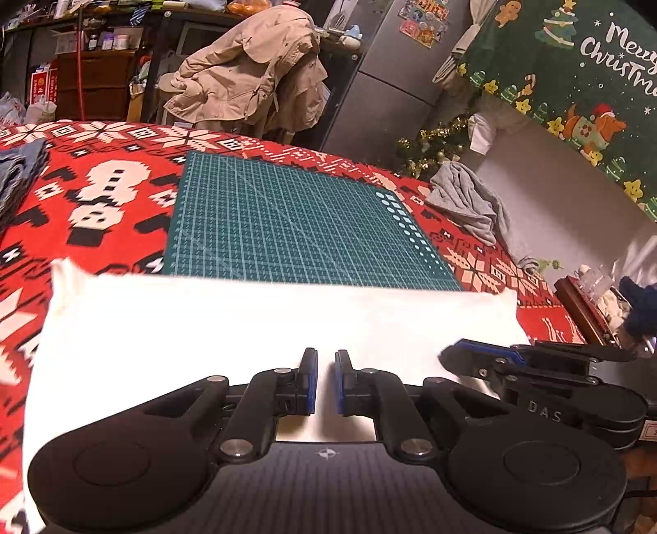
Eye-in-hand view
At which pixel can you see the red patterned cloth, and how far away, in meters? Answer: (x=103, y=197), 0.212 m
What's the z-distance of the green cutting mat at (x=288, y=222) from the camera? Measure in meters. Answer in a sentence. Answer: Along the camera's viewing axis, the green cutting mat at (x=288, y=222) is 0.286 m out.
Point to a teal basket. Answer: This photo doesn't show any teal basket.
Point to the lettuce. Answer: I can't find the lettuce in this picture.
